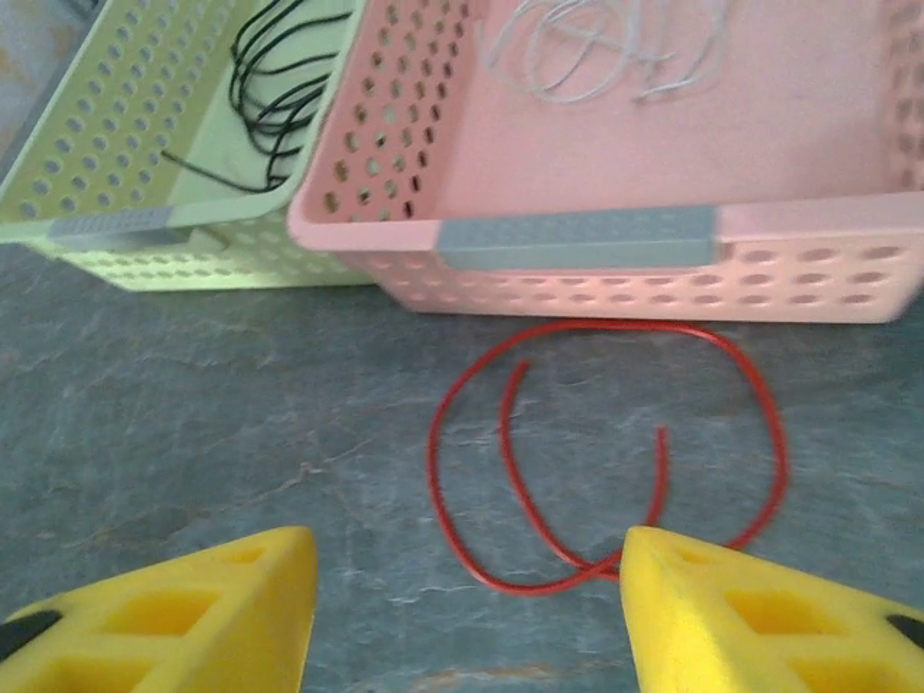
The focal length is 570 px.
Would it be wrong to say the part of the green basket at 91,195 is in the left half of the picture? No
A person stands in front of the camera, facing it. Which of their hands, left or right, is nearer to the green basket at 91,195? Right
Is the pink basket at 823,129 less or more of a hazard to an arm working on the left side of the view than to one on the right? Less
